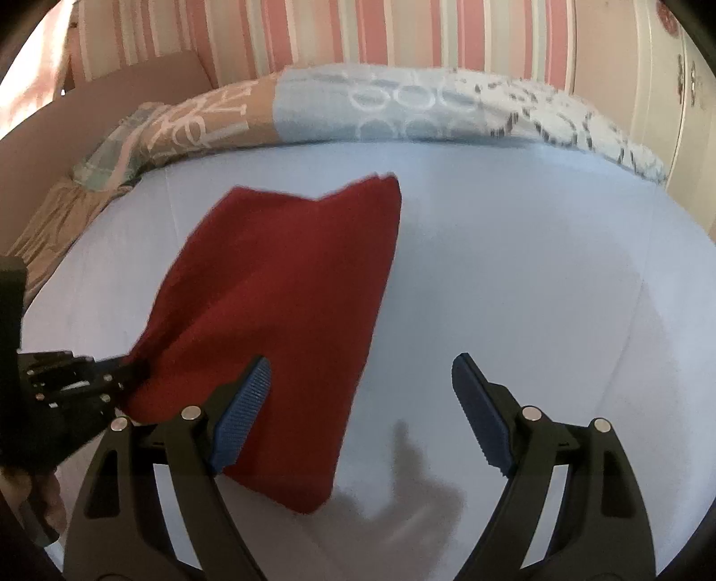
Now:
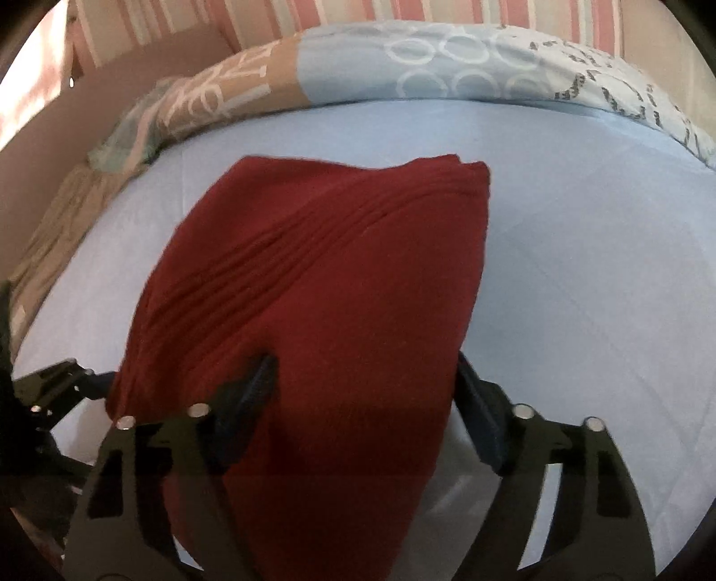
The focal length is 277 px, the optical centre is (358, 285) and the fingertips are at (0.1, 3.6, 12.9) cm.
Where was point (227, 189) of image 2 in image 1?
[221, 215]
